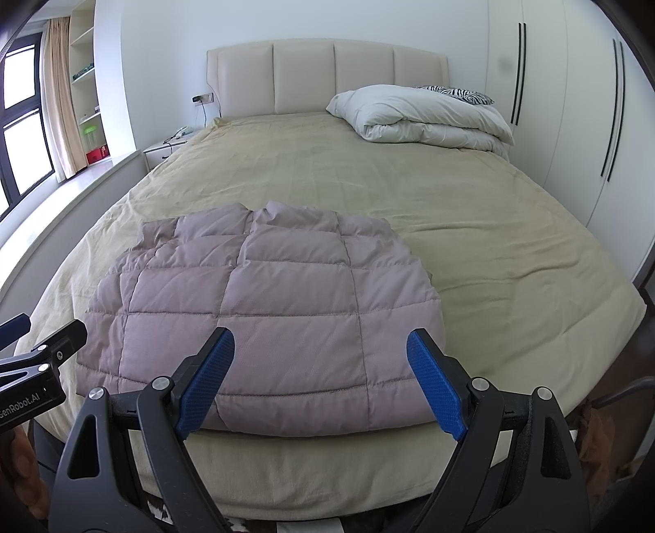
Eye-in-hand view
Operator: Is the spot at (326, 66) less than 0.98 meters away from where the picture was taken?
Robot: no
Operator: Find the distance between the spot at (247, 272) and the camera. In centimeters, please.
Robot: That's 27.4 centimeters.
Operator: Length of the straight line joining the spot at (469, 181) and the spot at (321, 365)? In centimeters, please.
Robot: It's about 74.4 centimeters.
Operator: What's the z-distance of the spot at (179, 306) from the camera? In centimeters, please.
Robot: Around 24.7 centimeters.
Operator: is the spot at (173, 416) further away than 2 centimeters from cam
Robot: yes
